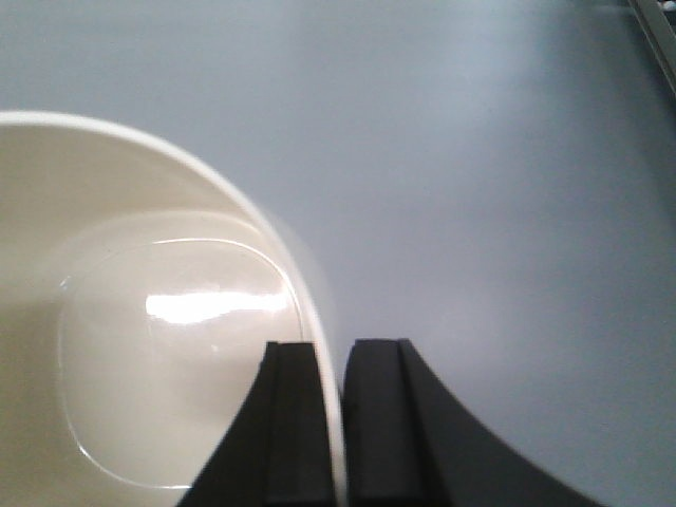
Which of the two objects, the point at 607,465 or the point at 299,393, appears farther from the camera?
the point at 607,465

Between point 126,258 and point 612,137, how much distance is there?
1.544 m

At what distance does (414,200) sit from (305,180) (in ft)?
0.940

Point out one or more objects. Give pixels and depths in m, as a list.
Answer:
- white bin [158, 350]: 0.167 m

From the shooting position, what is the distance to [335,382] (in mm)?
98

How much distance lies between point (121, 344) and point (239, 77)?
154.9cm

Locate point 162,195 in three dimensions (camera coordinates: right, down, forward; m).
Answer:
(-0.051, -0.012, 0.152)

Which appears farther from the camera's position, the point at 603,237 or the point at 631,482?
the point at 603,237

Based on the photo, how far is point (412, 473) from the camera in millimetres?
79

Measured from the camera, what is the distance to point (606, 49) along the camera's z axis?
1.674 m

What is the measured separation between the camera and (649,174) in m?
1.364

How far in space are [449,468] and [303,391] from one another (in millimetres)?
31

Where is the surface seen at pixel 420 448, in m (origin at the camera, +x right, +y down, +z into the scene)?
(0.013, 0.032, 0.080)

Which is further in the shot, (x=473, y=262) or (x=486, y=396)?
(x=473, y=262)

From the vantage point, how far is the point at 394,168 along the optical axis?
138.5cm

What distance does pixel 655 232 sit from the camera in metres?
1.258

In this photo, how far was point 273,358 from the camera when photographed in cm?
10.4

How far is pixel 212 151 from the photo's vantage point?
1.422m
